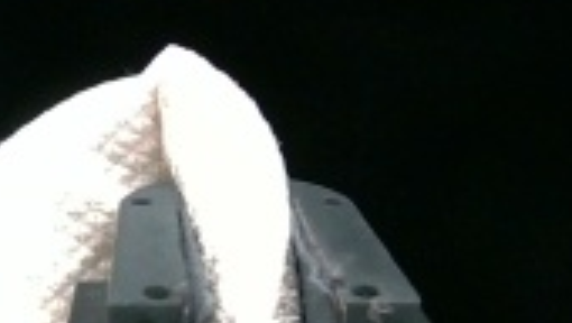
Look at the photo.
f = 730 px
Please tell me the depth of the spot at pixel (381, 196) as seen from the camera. 109.2 centimetres
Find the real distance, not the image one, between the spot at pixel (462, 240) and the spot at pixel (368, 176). 16.1 centimetres
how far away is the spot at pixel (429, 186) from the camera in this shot 106.8 centimetres
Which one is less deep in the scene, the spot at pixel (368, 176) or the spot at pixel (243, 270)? the spot at pixel (243, 270)
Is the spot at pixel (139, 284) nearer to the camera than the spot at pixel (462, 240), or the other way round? the spot at pixel (139, 284)
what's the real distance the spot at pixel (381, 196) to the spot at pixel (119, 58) 44.3 centimetres
